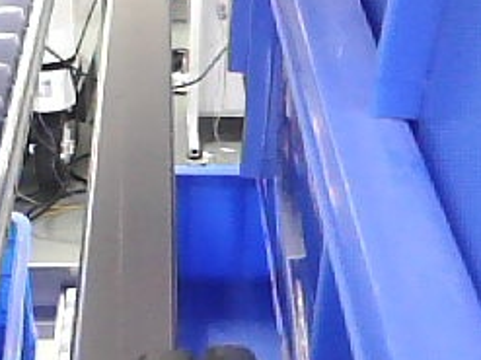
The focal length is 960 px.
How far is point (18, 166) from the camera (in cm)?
51.4
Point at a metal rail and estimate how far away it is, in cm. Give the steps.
Location: (137, 94)
Edges: (93, 141), (172, 148)
Size in the image = sqrt((172 - 93)**2 + (148 - 141)**2) = 79 px
Actual size ~ 3.9 cm
Distance from the camera = focal length * actual size / size in the image = 960 * 3.9 / 79 = 47.4 cm
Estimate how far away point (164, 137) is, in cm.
47.0
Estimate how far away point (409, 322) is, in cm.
16.0
